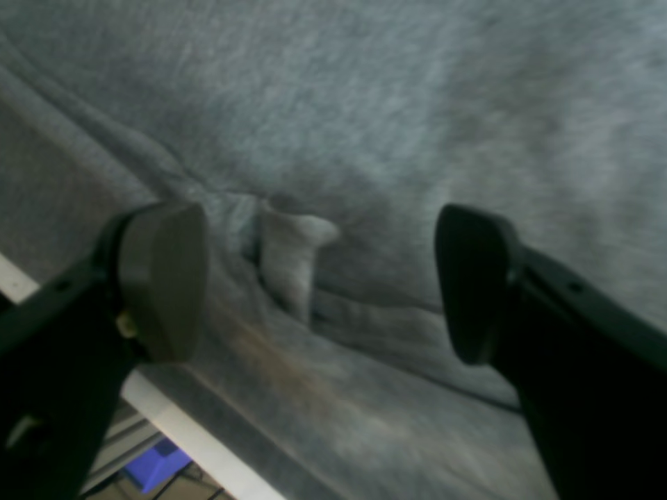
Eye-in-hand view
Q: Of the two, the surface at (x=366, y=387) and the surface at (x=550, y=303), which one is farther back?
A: the surface at (x=366, y=387)
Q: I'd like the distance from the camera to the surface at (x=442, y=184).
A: 17.2cm
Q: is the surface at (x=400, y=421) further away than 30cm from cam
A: no
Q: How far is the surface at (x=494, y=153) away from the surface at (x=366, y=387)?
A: 11.8cm
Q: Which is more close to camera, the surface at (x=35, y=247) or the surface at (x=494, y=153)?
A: the surface at (x=494, y=153)
